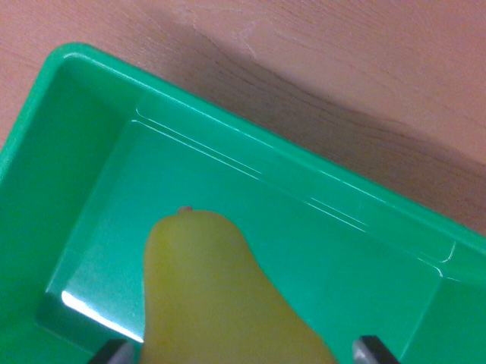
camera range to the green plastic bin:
44.5 centimeters
